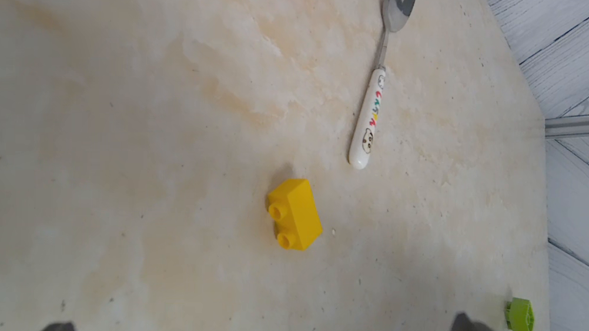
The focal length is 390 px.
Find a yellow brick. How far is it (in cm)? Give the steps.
Pixel: (294, 214)
Edges: (274, 221), (316, 208)
Size in pixels = √((316 - 274)² + (221 - 208)²) = 44 px
True size ≈ 2.5 cm
Distance from the camera = focal length · true size / size in pixels = 390 · 2.5 / 44 = 22.2 cm
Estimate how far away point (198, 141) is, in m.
0.19
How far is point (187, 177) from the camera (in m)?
0.18
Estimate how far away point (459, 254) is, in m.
0.41
